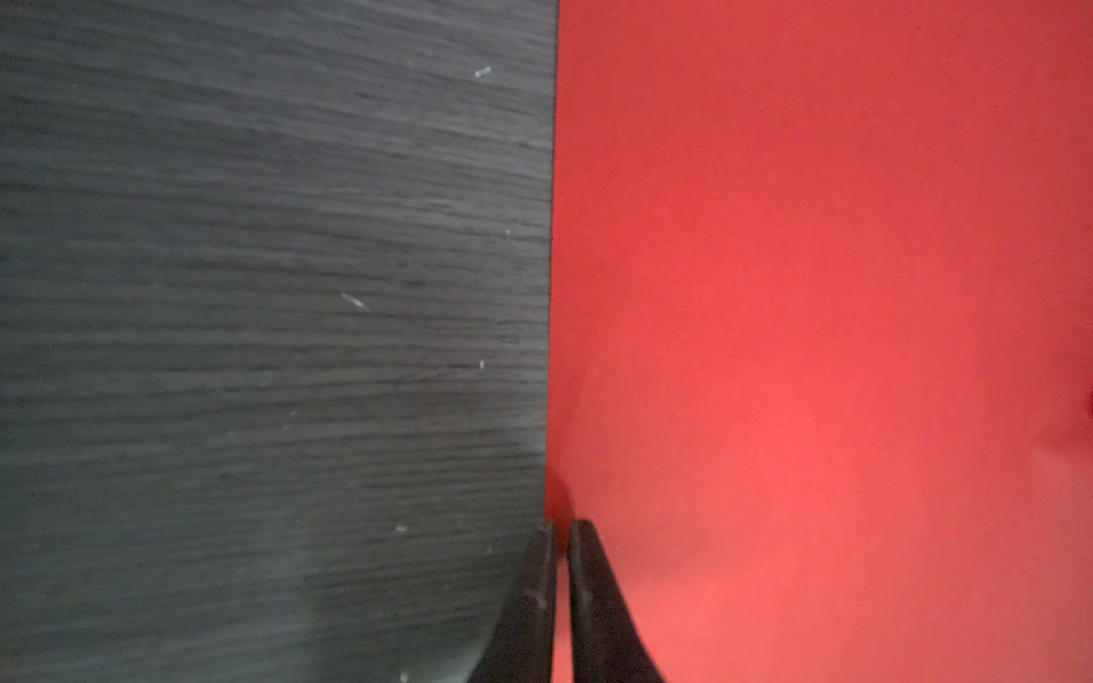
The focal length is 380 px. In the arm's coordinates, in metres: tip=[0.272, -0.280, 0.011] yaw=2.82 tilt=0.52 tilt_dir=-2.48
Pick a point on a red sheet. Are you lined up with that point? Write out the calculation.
Red sheet: at (821, 437)
Going straight down, the gripper lands at: (555, 545)
Error right in the image ≈ 0.075 m
Error up in the image ≈ 0.021 m
Image right, in the arm's axes = (cos(yaw), sin(yaw)) = (cos(2.82), sin(2.82)) = (-0.949, 0.316)
Image up, in the arm's axes = (-sin(yaw), cos(yaw)) = (-0.316, -0.949)
Move = error right × image right + error up × image up = 0.075 × (-0.949, 0.316) + 0.021 × (-0.316, -0.949) = (-0.078, 0.004) m
Goal = tip + move = (0.272, -0.280) + (-0.078, 0.004) = (0.194, -0.276) m
Distance to move = √((-0.078)² + 0.004²) = 0.078 m
Lined up (within 0.02 m)? 0.078 ≥ 0.02, so no
